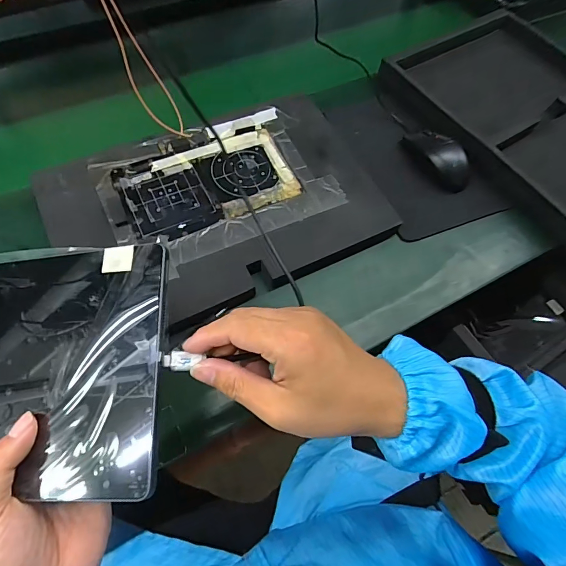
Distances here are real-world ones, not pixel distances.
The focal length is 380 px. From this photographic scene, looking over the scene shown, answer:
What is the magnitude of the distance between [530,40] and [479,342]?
495 mm

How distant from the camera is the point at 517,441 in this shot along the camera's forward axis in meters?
0.30

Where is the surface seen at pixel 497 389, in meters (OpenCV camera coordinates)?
(0.174, 0.086, 0.310)

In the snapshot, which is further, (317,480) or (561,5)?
(561,5)

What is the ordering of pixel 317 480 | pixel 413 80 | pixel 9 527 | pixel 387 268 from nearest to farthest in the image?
pixel 9 527 → pixel 387 268 → pixel 317 480 → pixel 413 80

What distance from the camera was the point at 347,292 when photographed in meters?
0.45

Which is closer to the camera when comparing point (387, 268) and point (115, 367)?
point (115, 367)

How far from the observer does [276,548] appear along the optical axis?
0.39 m

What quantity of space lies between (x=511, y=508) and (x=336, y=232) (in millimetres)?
307

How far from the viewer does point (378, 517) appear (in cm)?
41.2

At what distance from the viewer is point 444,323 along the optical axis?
0.56 metres

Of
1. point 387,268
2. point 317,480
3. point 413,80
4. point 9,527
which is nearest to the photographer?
point 9,527

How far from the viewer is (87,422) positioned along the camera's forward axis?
9.72 inches

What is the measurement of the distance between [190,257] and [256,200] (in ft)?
0.36

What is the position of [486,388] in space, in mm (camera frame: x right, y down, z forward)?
(168, 87, 315)

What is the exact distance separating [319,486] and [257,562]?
0.15m

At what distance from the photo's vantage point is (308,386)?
9.24 inches

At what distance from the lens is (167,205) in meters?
0.46

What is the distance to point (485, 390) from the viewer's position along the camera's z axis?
306 millimetres

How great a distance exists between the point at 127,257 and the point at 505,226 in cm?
47.7

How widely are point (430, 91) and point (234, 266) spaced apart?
1.439 feet

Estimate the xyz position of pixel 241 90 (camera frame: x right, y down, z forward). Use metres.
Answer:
(-0.073, -0.336, 0.666)
